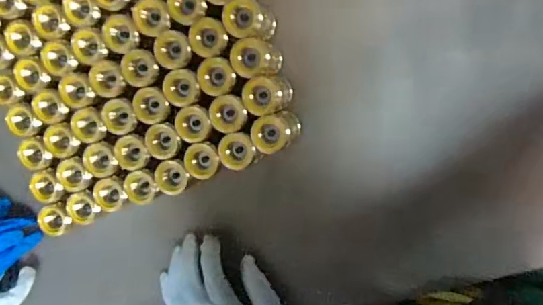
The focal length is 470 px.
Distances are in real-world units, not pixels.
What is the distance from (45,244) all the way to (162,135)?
0.24 metres

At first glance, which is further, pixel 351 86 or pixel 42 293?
pixel 42 293

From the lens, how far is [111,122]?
0.42 meters

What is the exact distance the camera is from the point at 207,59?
0.39 metres

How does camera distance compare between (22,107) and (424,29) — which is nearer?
(424,29)

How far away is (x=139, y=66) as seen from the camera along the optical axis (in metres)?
0.41

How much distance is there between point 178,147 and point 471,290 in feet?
0.96

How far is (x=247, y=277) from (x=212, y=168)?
0.379ft

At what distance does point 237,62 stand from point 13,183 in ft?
0.96

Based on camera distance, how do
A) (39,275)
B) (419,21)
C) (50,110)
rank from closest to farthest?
(419,21), (50,110), (39,275)

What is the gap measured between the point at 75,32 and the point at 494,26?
1.164 ft

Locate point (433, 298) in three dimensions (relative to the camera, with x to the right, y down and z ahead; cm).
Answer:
(14.7, 13.3, 43.0)

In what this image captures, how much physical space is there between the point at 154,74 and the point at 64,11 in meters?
0.10

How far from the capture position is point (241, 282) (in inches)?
17.70

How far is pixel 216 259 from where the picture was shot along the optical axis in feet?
1.47

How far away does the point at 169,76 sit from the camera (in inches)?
15.74

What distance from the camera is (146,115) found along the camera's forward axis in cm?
41.5

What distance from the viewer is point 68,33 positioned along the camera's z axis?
0.42 m

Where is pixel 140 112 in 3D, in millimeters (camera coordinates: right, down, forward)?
(-114, -35, 413)

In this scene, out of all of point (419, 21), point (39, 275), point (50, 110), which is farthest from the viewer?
point (39, 275)

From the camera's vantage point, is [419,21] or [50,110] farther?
[50,110]

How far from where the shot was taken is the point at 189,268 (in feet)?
1.49

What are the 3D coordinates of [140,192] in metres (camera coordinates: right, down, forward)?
(-0.119, 0.036, 0.429)
